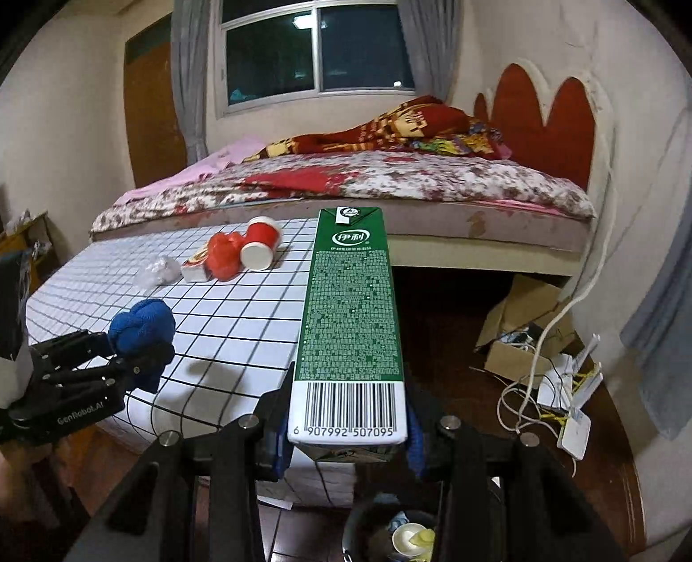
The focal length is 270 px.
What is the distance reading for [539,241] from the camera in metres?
0.659

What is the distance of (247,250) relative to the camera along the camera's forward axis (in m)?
0.413

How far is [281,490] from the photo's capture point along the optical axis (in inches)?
10.65

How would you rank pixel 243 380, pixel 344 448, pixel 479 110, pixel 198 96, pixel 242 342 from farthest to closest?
1. pixel 198 96
2. pixel 479 110
3. pixel 242 342
4. pixel 243 380
5. pixel 344 448

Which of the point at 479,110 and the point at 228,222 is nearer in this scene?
the point at 228,222

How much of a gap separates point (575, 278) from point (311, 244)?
88.6 centimetres

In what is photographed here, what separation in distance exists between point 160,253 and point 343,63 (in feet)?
6.459

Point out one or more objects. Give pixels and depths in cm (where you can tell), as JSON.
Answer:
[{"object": "bed", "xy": [367, 179], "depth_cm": 67.2}, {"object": "dark trash bin", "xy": [389, 532]}, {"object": "cardboard box", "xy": [518, 330], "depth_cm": 79.6}, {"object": "white router", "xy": [576, 419]}]

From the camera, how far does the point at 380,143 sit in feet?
4.471

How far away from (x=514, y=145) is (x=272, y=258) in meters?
1.306

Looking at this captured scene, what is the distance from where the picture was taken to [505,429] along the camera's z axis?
0.558 m

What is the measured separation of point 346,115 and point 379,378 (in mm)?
2139

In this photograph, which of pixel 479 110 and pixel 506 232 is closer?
pixel 506 232

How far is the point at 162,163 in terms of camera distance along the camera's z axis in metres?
1.971

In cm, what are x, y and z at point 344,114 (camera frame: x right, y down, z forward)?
(-1.2, -126.1, 179.3)

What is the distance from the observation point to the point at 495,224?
65.6 cm

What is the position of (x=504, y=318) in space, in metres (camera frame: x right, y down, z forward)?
(0.567, 0.126, 0.855)

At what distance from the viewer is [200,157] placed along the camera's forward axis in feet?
6.202
